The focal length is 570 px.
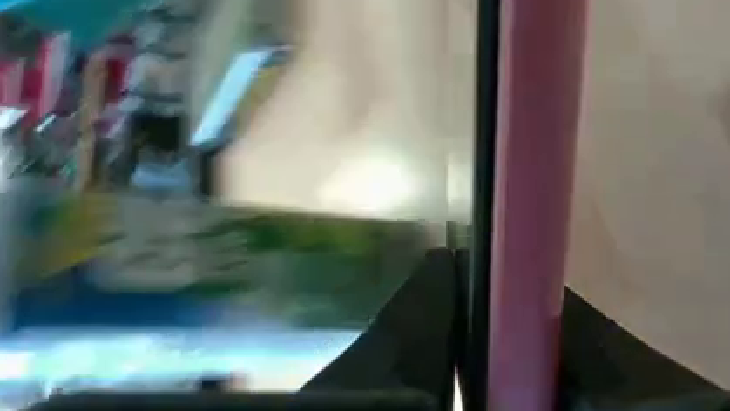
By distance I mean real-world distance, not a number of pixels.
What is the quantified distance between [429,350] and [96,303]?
0.498ft

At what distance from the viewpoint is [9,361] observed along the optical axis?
0.178m

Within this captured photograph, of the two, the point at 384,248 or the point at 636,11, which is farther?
the point at 384,248

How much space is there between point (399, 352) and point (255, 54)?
42.1cm

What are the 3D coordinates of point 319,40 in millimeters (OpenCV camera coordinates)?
(-28, -106, 365)

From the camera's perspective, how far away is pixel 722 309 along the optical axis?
130 mm

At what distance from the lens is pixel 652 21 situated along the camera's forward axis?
0.499 feet

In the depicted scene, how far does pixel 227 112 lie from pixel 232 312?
34.5cm

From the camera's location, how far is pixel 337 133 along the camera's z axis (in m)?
0.331

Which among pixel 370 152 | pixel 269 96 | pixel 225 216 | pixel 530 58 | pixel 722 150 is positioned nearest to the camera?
pixel 530 58

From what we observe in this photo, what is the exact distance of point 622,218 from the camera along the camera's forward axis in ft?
0.515

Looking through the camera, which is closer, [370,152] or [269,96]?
[370,152]

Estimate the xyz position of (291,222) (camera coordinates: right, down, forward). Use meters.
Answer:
(-0.030, 0.007, 0.244)

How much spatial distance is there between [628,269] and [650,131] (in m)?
0.040

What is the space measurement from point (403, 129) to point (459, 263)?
0.176 m

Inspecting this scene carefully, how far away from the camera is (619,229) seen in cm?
15.7

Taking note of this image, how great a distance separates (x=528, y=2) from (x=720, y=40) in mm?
114

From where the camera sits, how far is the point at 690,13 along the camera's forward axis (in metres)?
0.141

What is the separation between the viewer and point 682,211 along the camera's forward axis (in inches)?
5.55

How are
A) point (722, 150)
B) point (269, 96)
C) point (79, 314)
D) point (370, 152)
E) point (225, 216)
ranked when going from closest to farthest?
point (722, 150) < point (79, 314) < point (225, 216) < point (370, 152) < point (269, 96)

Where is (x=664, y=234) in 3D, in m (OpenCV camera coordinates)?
(0.081, 0.008, 0.145)

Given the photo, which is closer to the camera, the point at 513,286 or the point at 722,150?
the point at 513,286

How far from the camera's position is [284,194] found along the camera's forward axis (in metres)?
0.395
